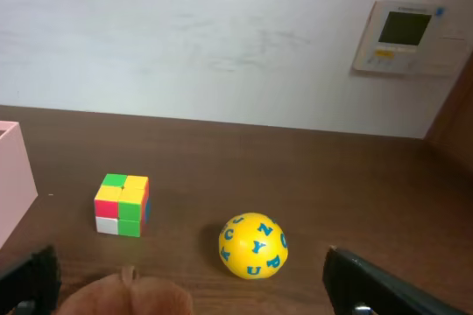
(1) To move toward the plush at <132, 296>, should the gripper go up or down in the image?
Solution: Down
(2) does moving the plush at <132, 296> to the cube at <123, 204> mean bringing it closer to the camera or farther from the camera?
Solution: Farther
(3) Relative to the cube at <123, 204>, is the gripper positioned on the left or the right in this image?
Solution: Right
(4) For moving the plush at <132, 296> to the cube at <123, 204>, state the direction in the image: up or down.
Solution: Up
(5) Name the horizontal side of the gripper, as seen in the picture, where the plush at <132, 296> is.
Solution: Left
